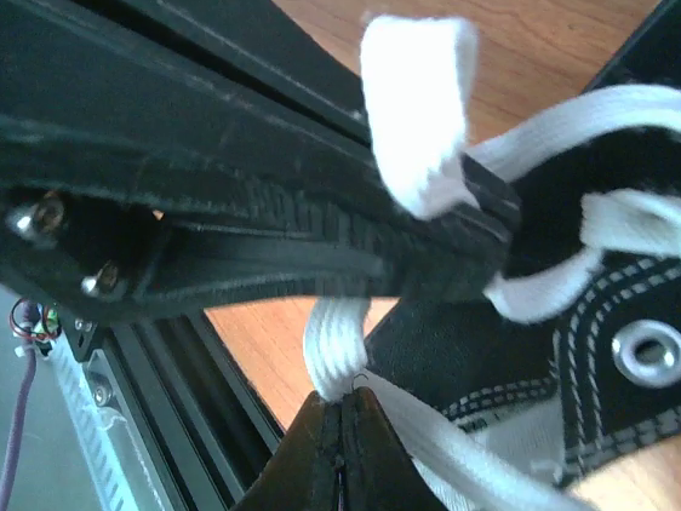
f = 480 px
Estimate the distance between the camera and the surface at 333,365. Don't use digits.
nine centimetres
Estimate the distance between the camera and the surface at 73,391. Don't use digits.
thirty-four centimetres
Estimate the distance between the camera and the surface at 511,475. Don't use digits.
nine centimetres
